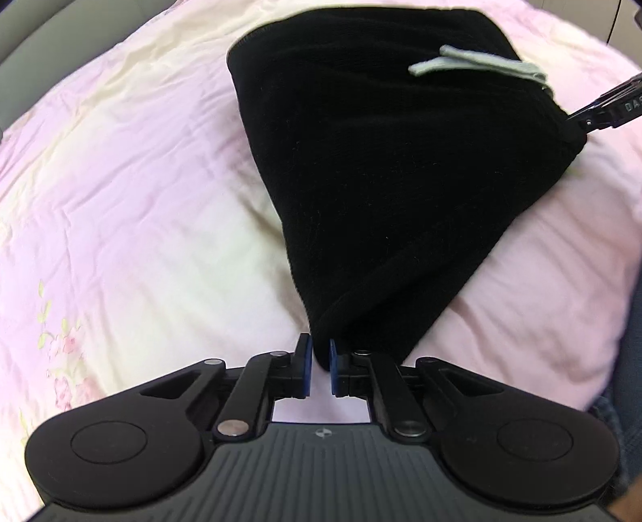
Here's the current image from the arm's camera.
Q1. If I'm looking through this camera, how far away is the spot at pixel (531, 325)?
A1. The spot at pixel (531, 325) has a depth from the camera of 6.9 in.

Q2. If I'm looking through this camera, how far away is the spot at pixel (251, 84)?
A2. The spot at pixel (251, 84) has a depth from the camera of 8.5 in.

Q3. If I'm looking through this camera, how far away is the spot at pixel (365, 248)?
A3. The spot at pixel (365, 248) has a depth from the camera of 6.9 in.

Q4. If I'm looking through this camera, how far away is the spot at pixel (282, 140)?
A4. The spot at pixel (282, 140) has a depth from the camera of 7.9 in.

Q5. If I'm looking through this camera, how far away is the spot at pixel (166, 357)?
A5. The spot at pixel (166, 357) has a depth from the camera of 7.4 in.

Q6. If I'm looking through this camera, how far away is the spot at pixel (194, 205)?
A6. The spot at pixel (194, 205) has a depth from the camera of 9.6 in.

